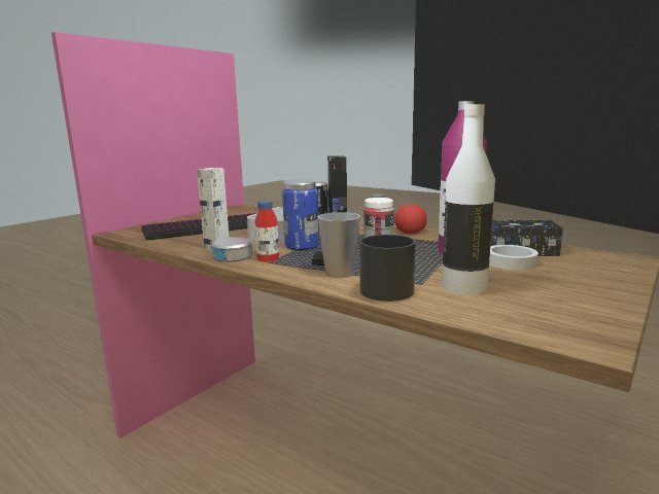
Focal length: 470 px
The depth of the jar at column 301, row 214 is 102.7 cm.
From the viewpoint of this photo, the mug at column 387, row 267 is 73.6 cm away.
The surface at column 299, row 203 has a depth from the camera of 102.0 cm.
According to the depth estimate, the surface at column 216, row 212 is 105.0 cm from the camera.
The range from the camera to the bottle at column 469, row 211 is 74.0 cm.
